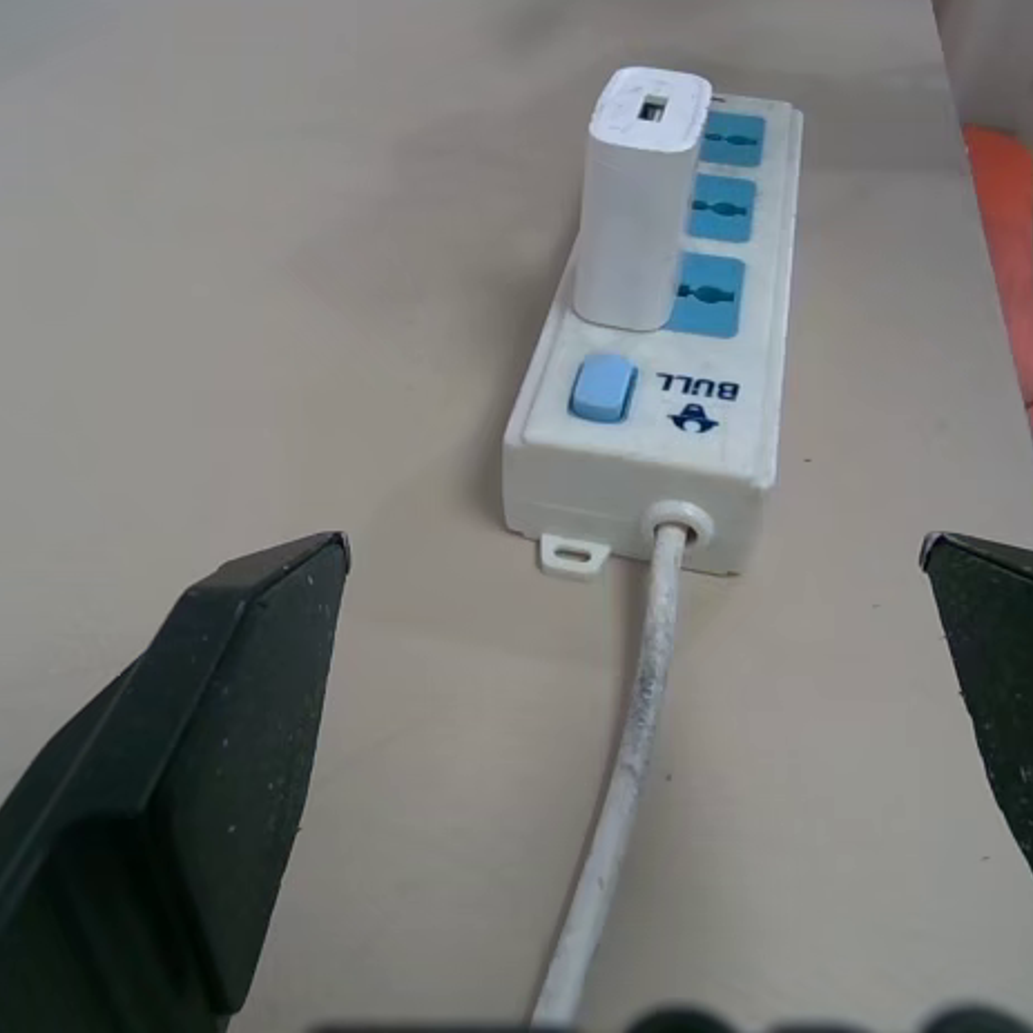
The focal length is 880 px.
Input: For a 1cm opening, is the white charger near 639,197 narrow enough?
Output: No.
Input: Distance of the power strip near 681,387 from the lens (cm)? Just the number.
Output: 19.5
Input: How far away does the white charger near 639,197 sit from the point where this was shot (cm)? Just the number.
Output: 17.8
